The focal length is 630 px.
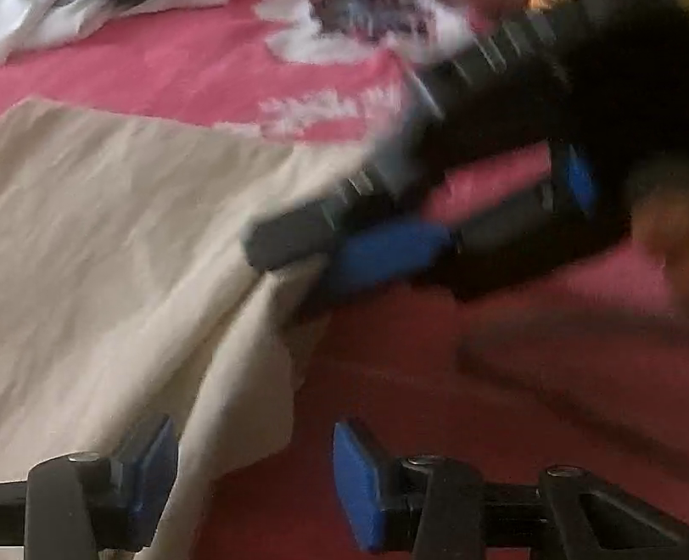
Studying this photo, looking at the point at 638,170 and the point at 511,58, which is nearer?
the point at 511,58

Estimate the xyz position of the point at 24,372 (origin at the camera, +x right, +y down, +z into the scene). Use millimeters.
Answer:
(-124, 36, 224)

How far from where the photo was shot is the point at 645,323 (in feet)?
0.885

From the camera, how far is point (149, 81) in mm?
423

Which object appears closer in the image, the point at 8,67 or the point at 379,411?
the point at 379,411

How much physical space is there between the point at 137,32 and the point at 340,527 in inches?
17.80

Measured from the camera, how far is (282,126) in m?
0.374

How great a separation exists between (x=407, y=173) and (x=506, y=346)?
0.117m

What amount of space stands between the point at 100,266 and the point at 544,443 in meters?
0.197

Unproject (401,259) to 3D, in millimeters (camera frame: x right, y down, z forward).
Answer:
(19, -7, 205)

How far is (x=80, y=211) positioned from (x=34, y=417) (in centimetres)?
11.5

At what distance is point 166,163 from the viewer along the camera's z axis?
0.310m

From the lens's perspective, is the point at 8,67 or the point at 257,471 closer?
the point at 257,471

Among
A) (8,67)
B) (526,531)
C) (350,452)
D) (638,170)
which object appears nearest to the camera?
(526,531)

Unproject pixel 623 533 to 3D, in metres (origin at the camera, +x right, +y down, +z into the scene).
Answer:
(0.044, 0.038, 0.086)

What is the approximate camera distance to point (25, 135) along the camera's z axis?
12.97 inches

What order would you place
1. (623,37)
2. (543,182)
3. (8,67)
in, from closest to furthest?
1. (623,37)
2. (543,182)
3. (8,67)

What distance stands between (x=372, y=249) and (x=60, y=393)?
126 millimetres

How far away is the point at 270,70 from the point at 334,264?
10.86 inches

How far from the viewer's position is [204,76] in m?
0.425

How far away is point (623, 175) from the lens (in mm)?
182

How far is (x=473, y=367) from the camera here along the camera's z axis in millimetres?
253

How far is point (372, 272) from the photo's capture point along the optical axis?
0.204 metres
